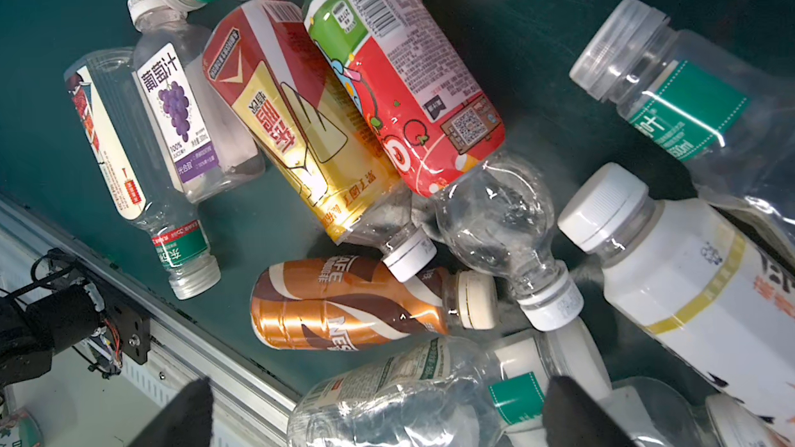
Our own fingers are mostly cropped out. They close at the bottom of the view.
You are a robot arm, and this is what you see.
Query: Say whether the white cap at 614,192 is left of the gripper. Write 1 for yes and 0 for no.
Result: 0
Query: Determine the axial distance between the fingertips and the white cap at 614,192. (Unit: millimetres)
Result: Approx. 107 mm.
